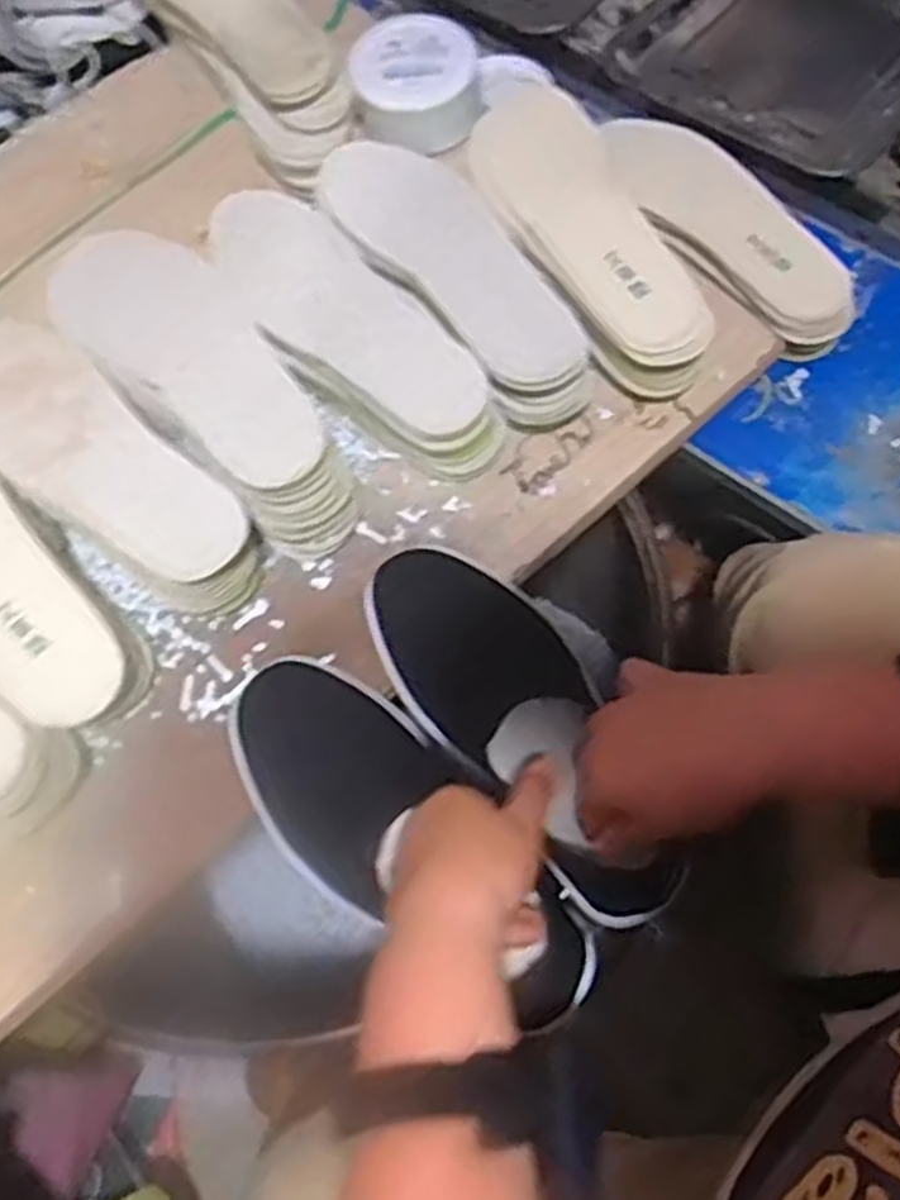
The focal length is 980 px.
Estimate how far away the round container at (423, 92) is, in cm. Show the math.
Opposite edges: (416, 12), (416, 152)
True size ≈ 11.3 cm
Size in the image = 152 - 12 = 140 px
Depth = focal length * true size / size in the image = 980 * 11.3 / 140 = 79.1 cm
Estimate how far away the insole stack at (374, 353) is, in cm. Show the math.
Opposite edges: (215, 207), (492, 459)
True size ≈ 26.4 cm
Size in the image = sqrt((492 - 215)^2 + (459 - 207)^2) = 374 px
Depth = focal length * true size / size in the image = 980 * 26.4 / 374 = 69.2 cm
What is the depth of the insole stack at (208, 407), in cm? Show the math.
Opposite edges: (76, 246), (354, 525)
True size ≈ 26.0 cm
Size in the image = sqrt((354 - 76)^2 + (525 - 246)^2) = 394 px
Depth = focal length * true size / size in the image = 980 * 26.0 / 394 = 64.7 cm
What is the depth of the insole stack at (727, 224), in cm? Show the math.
Opposite edges: (616, 118), (841, 337)
True size ≈ 24.2 cm
Size in the image = sqrt((841 - 616)^2 + (337 - 118)^2) = 314 px
Depth = focal length * true size / size in the image = 980 * 24.2 / 314 = 75.5 cm
